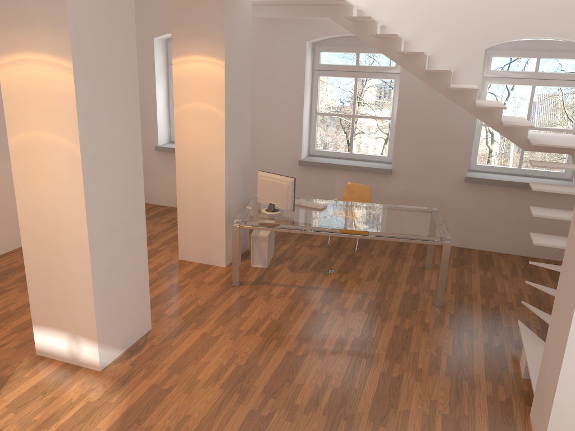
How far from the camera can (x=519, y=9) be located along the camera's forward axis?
5.87 m

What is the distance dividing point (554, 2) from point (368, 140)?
12.4 feet

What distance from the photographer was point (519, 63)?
7867mm

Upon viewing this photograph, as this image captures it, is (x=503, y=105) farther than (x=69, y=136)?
Yes

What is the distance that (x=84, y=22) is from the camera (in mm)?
3262

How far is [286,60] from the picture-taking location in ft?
22.8

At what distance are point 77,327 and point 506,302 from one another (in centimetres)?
420

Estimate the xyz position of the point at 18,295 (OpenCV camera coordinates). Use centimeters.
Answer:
(-274, 81, 506)

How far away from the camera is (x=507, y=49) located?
6.33m

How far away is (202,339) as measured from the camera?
172 inches

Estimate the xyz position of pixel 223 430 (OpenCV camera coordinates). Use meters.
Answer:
(-0.42, 1.44, 3.32)

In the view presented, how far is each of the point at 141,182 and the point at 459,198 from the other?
14.3ft

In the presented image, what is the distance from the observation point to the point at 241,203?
20.1 feet

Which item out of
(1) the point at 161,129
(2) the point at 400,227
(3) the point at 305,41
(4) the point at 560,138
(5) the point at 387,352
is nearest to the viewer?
(5) the point at 387,352

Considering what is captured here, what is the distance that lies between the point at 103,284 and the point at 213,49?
9.04ft

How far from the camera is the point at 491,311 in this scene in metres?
5.07

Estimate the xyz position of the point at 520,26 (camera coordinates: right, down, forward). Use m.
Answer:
(2.77, -2.25, 5.92)

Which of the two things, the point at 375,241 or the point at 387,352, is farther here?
the point at 375,241

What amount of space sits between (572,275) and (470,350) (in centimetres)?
165

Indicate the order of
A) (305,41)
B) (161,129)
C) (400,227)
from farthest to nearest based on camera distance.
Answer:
1. (161,129)
2. (305,41)
3. (400,227)

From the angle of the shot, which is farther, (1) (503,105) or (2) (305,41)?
(2) (305,41)

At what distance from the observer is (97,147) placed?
3540 millimetres

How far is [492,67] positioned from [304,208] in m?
4.47
